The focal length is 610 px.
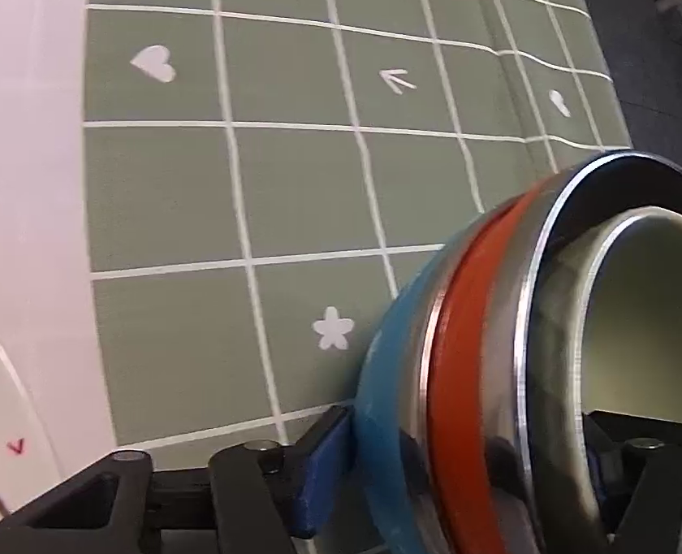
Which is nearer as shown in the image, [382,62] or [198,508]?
[198,508]

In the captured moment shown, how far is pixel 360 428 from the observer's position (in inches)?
5.52

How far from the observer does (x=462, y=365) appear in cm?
11.0

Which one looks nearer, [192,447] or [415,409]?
[415,409]

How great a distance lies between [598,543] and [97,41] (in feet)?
0.646

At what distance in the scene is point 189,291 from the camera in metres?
0.173

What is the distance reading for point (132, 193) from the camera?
0.566 feet

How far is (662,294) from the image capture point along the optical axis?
157 mm

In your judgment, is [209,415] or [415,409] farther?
[209,415]

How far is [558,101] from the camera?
28.2 cm

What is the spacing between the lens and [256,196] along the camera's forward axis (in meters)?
0.191

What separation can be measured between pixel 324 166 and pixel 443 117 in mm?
64

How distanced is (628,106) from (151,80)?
178.0 cm

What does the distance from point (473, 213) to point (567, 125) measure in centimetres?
9.2

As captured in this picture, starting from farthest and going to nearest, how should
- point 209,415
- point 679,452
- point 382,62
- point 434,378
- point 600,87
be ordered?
point 600,87 → point 382,62 → point 209,415 → point 434,378 → point 679,452

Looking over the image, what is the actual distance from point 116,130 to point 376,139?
9.5 centimetres

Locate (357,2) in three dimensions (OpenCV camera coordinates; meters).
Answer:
(0.004, -0.114, 0.236)

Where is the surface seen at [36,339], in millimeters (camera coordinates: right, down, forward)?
(-83, 16, 149)

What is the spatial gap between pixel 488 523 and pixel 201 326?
101 mm

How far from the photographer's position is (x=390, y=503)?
127 mm

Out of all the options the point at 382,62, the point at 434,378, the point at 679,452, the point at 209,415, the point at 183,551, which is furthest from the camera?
the point at 382,62

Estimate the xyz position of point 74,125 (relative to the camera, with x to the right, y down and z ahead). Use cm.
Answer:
(-8.3, -4.5, 16.8)

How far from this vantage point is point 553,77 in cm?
28.7
